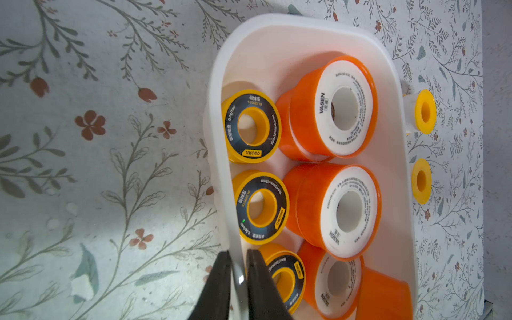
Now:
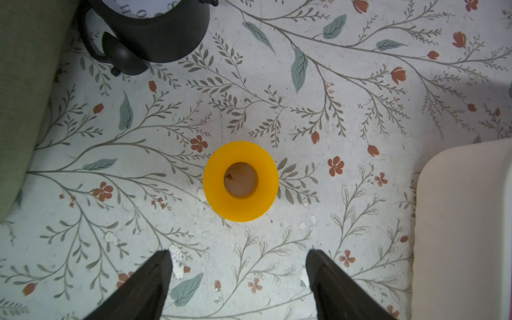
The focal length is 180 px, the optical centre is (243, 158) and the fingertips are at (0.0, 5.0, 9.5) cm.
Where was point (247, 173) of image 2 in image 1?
out of view
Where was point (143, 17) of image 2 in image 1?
out of view
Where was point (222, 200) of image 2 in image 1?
out of view
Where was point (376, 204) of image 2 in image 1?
[166, 161]
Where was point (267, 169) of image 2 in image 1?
out of view
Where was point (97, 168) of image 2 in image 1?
out of view
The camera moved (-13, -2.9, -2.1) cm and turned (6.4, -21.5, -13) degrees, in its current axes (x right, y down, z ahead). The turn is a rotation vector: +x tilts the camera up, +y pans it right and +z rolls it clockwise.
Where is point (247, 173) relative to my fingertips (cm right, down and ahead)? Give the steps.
Match in image 1: out of view, so can't triangulate
Depth ≈ 16.2 cm
Right of the camera = (x - centre x) × depth / focal length = (247 - 243) × 16.2 / 180 = 0.4 cm
Down from the camera = (y - centre y) × depth / focal length = (173 - 158) × 16.2 / 180 = 1.4 cm
From the fingertips = (right, down, depth) - fingertips = (0.4, 1.4, 16.2) - (0.0, 5.0, 9.5) = (0.4, -3.6, 6.7) cm
Would the fingertips close on that exact spot? no
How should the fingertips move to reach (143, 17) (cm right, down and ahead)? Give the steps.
Match in image 1: out of view, so can't triangulate
Depth ≈ 13.8 cm
Right of the camera ≈ -7.7 cm
Down from the camera ≈ -10.2 cm
From the fingertips = (right, down, depth) - fingertips = (-7.7, -10.2, 13.8) - (0.0, 5.0, 9.5) = (-7.7, -15.2, 4.3) cm
Would the fingertips close on that exact spot? no
